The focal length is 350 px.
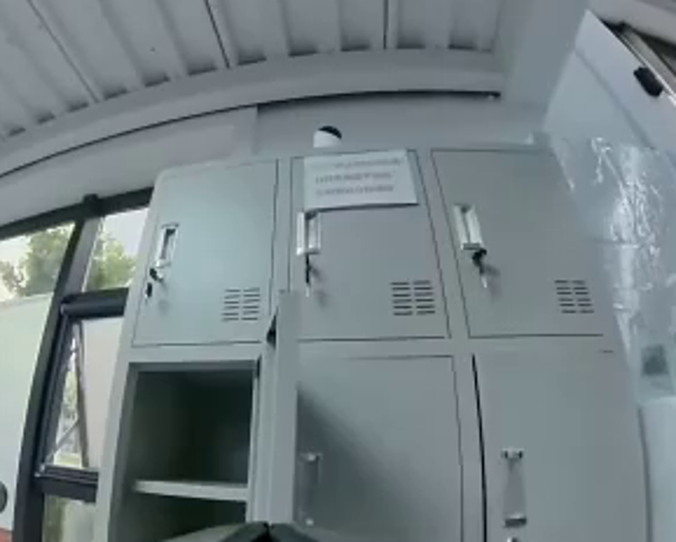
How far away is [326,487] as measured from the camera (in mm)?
431

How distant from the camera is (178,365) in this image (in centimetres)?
53.7

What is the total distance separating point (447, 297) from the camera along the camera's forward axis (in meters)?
0.581

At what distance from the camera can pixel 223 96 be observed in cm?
151.4

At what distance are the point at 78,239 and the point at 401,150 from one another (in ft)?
5.453

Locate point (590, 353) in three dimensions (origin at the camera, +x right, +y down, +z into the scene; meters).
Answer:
(0.421, 0.117, 0.526)

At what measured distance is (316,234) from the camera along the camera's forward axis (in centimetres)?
65.5

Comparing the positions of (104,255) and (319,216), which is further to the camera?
(104,255)

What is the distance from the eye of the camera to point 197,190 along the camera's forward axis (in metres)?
0.735

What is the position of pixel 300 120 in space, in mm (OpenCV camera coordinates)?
(-151, -675, 1558)

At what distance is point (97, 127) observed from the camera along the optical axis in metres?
1.489

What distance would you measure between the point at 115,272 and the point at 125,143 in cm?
65.0

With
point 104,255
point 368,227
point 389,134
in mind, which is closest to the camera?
point 368,227

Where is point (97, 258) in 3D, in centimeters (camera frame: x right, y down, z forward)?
(-127.0, -11.6, 163.3)

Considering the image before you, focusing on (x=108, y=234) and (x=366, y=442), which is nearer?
(x=366, y=442)

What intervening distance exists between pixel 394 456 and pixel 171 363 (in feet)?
1.276

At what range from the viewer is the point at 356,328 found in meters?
0.557

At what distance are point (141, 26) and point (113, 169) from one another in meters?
0.710

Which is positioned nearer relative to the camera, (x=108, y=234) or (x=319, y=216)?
(x=319, y=216)

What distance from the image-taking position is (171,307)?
1.931 ft

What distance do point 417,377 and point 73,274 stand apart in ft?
5.634

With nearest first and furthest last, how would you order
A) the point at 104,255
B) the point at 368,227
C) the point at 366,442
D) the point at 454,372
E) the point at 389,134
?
1. the point at 366,442
2. the point at 454,372
3. the point at 368,227
4. the point at 389,134
5. the point at 104,255

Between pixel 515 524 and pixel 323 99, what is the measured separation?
5.601ft
